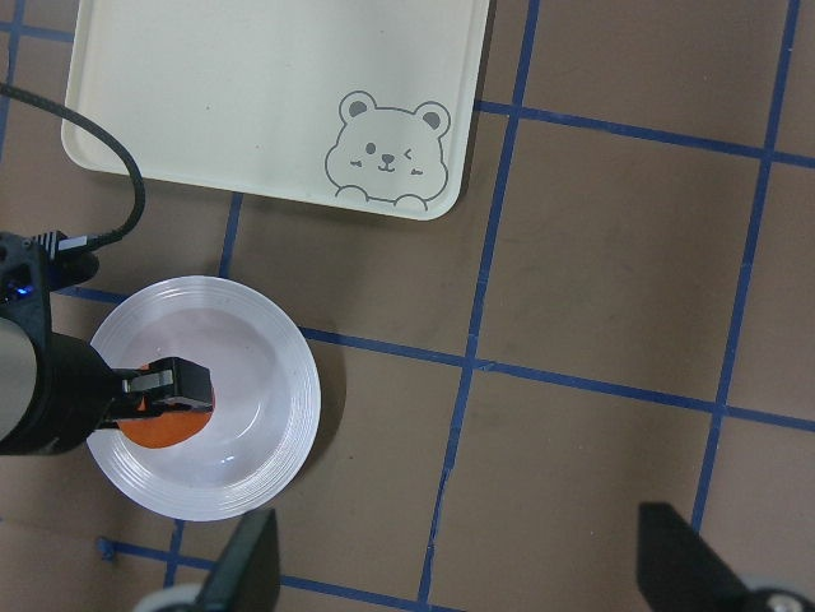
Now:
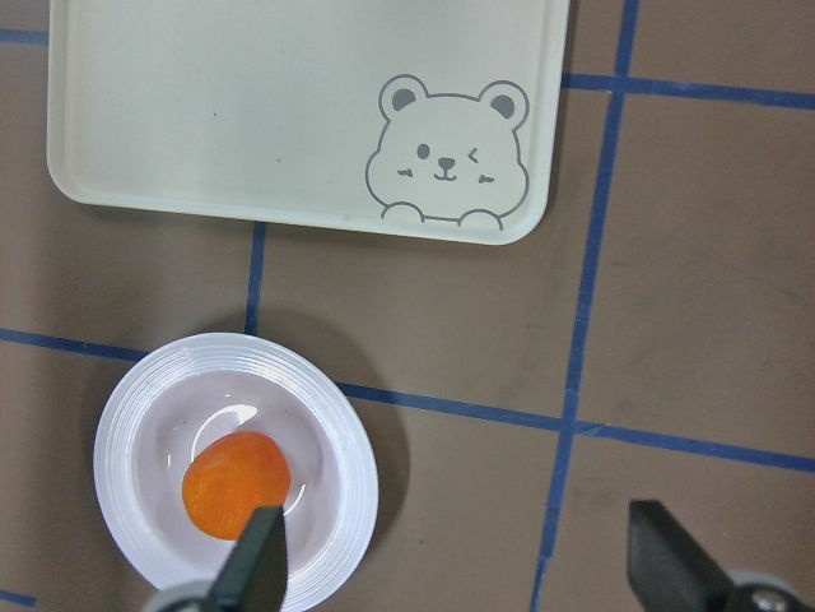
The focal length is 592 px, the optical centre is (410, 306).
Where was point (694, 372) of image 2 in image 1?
[561, 324]
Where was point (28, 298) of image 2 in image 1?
hidden
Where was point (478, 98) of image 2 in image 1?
[413, 113]
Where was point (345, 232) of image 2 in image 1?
[306, 206]
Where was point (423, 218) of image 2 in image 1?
[367, 198]
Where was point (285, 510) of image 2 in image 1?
[241, 428]
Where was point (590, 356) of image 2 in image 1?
[487, 309]
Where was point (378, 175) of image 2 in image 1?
[335, 164]
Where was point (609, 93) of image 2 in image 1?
[507, 117]
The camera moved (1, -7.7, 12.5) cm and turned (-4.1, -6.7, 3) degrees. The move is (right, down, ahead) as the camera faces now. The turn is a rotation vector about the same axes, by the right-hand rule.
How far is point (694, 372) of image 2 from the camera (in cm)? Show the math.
Same point in image 1: (561, 324)
Lens distortion: small
Corrected for the turn = (561, 324) rotated by (4.1, 6.7, -3) degrees = (637, 271)
Disparity in y = 271 - 372 = -101 px
Pixels from centre = 271 - 306 = -35 px
Depth = (focal length * move down - pixels from centre * move ahead) / disparity = (592 * (-7.7) - (-35) * 12.5) / (-101) = (-4558.4 - (-437.5)) / (-101) = -4120.9 / (-101) = 40.8 cm
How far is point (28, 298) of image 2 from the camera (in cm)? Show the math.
Same point in image 1: hidden, so can't triangulate
Depth by eye ≈ 48.4 cm
